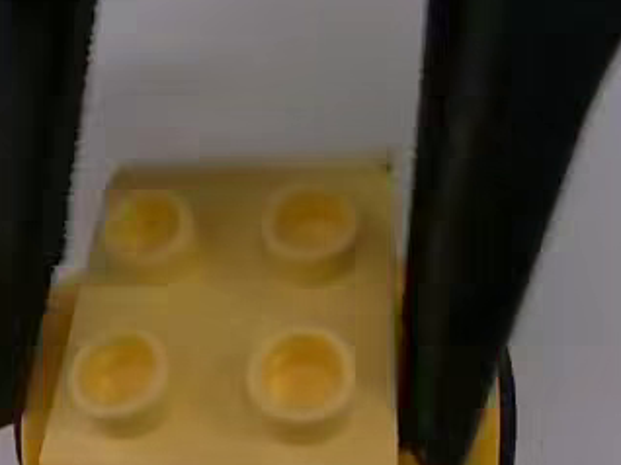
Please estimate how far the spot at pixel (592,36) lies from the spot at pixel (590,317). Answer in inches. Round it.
3
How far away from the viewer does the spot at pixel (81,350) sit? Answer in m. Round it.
0.08
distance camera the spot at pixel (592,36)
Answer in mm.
59
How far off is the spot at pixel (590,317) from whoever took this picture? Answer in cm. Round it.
13
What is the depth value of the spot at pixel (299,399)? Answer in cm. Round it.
7
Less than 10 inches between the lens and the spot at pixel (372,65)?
Yes.
